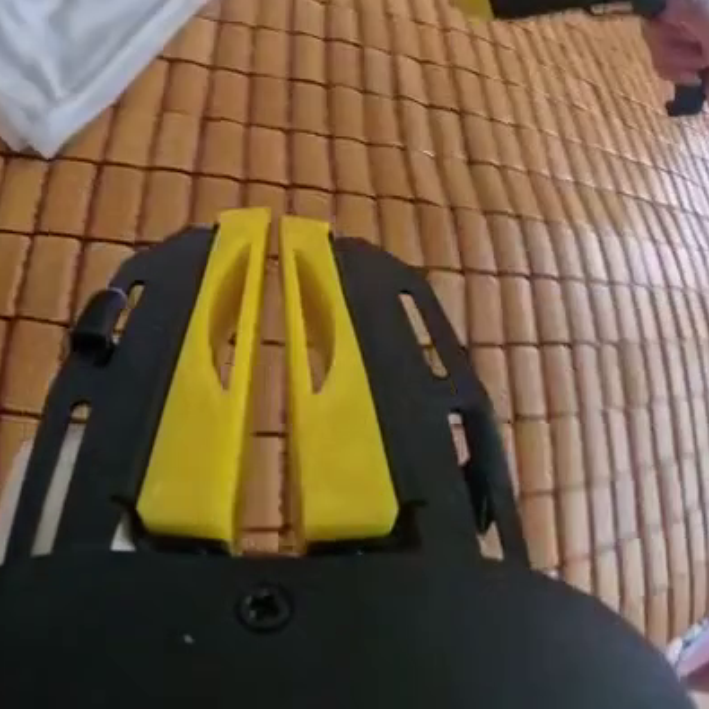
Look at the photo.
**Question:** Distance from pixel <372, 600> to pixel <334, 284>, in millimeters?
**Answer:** Around 60 mm.

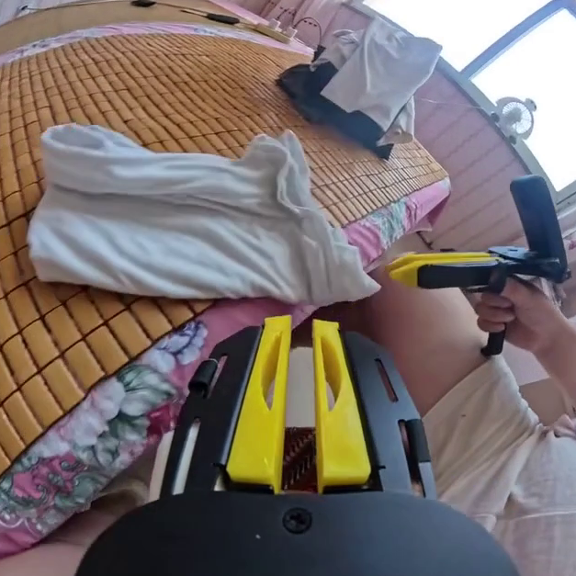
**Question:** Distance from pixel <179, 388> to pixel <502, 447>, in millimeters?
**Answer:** Around 341 mm.

